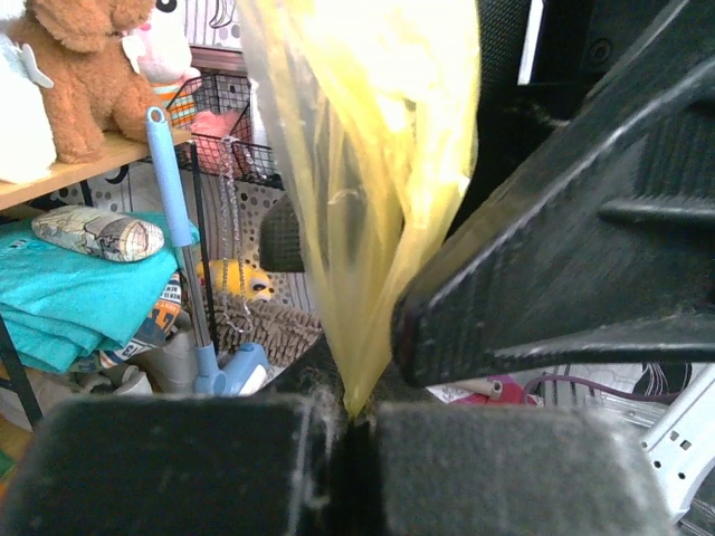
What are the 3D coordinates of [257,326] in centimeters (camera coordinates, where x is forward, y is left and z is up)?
(72.4, 16.5, -8.5)

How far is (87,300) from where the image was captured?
0.419 meters

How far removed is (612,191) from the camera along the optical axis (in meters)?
0.068

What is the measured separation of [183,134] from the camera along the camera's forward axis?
0.539 meters

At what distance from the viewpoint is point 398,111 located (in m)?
0.075

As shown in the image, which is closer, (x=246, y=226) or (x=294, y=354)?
(x=294, y=354)

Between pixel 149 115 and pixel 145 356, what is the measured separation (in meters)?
0.299

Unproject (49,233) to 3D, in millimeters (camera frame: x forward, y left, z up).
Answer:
(483, 345, 47)

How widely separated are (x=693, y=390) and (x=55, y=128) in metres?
0.676

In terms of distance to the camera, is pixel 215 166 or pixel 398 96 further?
pixel 215 166

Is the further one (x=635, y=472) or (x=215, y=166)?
(x=215, y=166)

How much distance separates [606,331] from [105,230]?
508 millimetres

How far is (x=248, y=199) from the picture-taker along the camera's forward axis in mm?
810

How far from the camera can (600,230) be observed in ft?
0.229

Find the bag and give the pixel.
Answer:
[369, 168]

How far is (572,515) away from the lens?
30mm

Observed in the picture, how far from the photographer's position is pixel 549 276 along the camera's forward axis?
0.070 metres

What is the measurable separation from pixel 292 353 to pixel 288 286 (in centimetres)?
19.4
